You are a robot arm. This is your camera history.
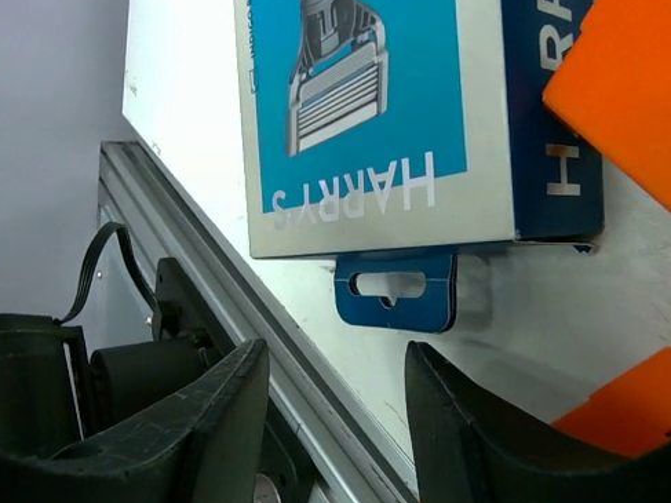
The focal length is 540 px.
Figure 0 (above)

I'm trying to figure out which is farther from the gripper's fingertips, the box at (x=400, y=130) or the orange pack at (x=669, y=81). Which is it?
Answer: the orange pack
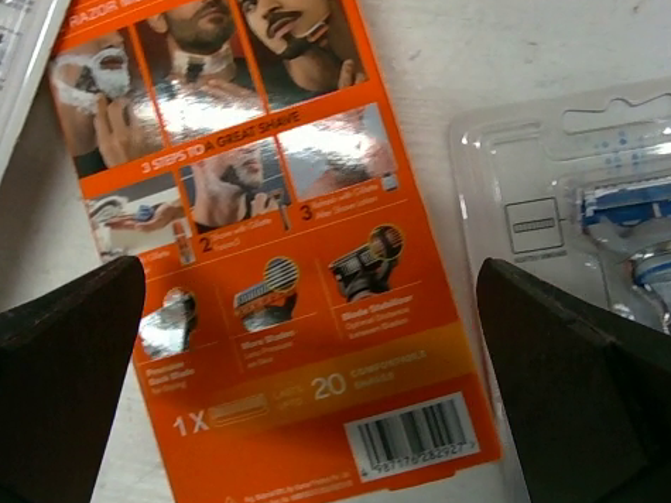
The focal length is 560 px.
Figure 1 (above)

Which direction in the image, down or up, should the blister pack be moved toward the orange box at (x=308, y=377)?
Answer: down
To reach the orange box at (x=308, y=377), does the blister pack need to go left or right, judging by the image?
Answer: left
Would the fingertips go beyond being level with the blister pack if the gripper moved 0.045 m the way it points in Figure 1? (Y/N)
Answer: Y
